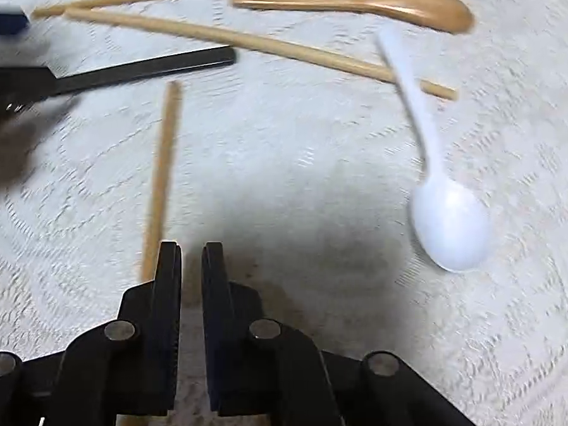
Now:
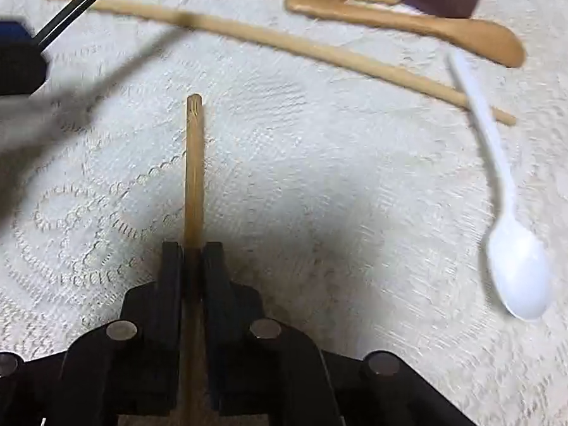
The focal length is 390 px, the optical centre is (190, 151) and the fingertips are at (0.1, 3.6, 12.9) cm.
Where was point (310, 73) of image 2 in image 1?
[246, 59]
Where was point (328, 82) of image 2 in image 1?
[262, 65]
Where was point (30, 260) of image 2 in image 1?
[16, 224]
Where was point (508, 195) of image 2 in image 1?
[434, 152]
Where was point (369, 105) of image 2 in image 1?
[298, 80]
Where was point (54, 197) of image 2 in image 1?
[36, 174]
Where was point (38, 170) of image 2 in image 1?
[26, 154]
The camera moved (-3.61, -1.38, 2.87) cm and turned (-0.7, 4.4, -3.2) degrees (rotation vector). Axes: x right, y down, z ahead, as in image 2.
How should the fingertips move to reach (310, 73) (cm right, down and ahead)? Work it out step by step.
Match in image 1: (246, 59)
Lens distortion: small
Corrected for the turn = (246, 59) rotated by (0.7, -4.4, 3.2) degrees = (221, 57)
Disparity in x = 221 − 310 = -89 px
Pixels from centre = 221 − 190 = 31 px
Depth = (focal length × move right − pixels from centre × move ahead) / disparity = (390 × (-3.61) − 31 × 2.87) / (-89) = (-1407.9 − 88.97) / (-89) = -1496.87 / (-89) = 16.8 cm
Right of the camera ≈ 5.4 cm
Down from the camera ≈ -3.5 cm
From the fingertips = (right, down, depth) − fingertips = (5.4, -3.5, 16.8) − (0.1, 3.6, 12.9) = (5.3, -7.1, 3.9) cm
Between the fingers? no
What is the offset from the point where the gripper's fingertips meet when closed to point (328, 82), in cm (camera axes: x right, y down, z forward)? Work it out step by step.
Match in image 1: (262, 65)
Lens distortion: small
Corrected for the turn = (262, 65) rotated by (0.7, -4.4, 3.2) degrees = (236, 64)
Disparity in x = 236 − 328 = -92 px
Pixels from centre = 236 − 190 = 46 px
Depth = (focal length × move right − pixels from centre × move ahead) / disparity = (390 × (-3.61) − 46 × 2.87) / (-92) = (-1407.9 − 132.02) / (-92) = -1539.92 / (-92) = 16.7 cm
Right of the camera ≈ 6.2 cm
Down from the camera ≈ -3.1 cm
From the fingertips = (right, down, depth) − fingertips = (6.2, -3.1, 16.7) − (0.1, 3.6, 12.9) = (6.1, -6.7, 3.8) cm
Between the fingers? no
